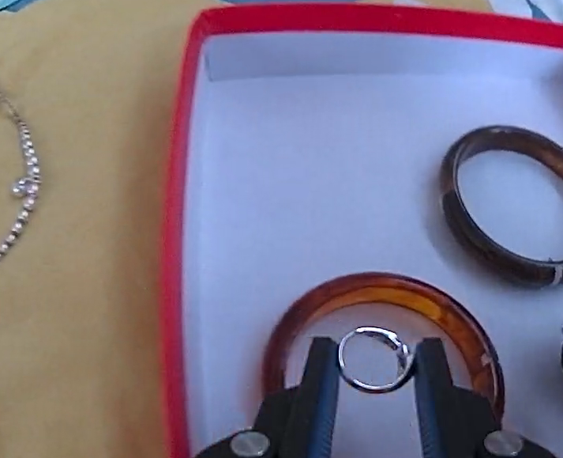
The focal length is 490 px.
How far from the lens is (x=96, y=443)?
13.4 centimetres

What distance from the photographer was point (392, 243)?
17.3cm

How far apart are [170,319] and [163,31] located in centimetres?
17.6

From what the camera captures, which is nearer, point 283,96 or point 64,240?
point 64,240

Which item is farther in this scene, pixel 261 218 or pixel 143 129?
pixel 143 129

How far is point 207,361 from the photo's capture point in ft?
0.485

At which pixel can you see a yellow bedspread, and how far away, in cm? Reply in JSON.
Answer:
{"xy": [13, 404], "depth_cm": 14.0}

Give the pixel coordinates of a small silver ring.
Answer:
(374, 361)

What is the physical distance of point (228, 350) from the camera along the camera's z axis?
15.1 cm

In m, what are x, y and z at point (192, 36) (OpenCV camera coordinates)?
(-0.038, -0.076, 0.183)

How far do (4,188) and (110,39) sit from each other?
0.328 ft

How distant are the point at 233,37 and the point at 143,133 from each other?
0.056m

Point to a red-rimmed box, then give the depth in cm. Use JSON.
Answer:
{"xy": [179, 198], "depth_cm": 15.0}

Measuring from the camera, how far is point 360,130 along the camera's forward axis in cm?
20.3

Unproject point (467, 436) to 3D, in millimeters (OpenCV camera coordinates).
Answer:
(33, 38, 78)

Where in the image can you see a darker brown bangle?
(523, 206)

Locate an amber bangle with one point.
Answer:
(300, 319)

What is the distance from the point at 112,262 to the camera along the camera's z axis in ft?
0.556

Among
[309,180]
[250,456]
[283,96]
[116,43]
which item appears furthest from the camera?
[116,43]

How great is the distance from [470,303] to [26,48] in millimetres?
266

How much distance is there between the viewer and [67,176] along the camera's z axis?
192mm

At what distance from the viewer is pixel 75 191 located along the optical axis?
18.7 cm
